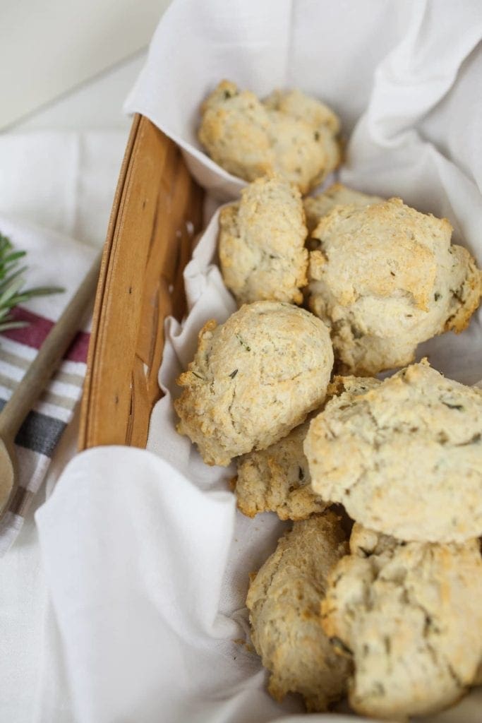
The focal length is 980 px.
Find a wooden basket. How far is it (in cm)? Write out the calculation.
Location: (140, 289)
Endpoints: (111, 442), (162, 135)
Apparent span = √((162 - 111)² + (442 - 135)²) = 311 px
True span ≈ 14.0 cm
Depth = focal length × true span / apparent span = 980 × 14.0 / 311 = 44.1 cm
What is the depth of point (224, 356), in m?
0.430
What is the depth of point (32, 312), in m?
0.532
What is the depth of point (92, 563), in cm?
38.9
